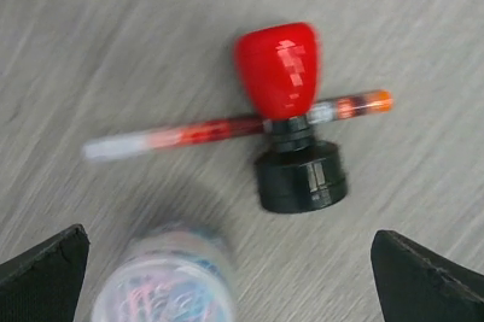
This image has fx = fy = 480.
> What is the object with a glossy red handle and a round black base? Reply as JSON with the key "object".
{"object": "hand stamp"}
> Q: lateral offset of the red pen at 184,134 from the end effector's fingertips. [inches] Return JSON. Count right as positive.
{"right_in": -0.9}
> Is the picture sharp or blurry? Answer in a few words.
Somewhat blurry and soft
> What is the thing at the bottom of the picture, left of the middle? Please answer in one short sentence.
It is a round, pale container with a whitish rim and pink and blue colours showing on top.
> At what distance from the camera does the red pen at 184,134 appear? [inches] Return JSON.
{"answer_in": 8.6}
